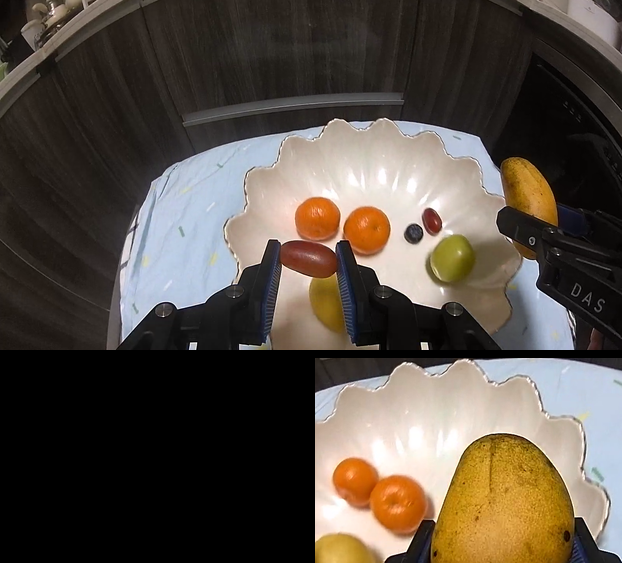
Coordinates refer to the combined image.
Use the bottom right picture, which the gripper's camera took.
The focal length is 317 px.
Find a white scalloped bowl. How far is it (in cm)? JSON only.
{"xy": [414, 408], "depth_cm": 29.0}
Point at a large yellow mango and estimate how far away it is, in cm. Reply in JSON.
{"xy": [501, 533], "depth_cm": 9.1}
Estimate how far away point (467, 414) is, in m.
0.281
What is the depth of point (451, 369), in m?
0.281
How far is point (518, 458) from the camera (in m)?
0.107
